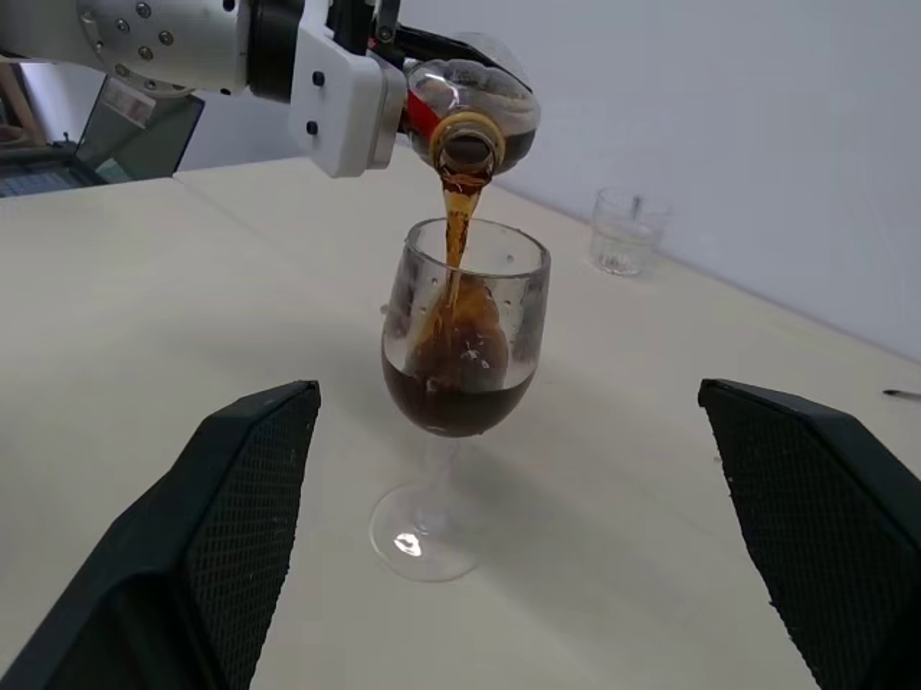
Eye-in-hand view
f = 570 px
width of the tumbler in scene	7.3 centimetres
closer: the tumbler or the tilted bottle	the tilted bottle
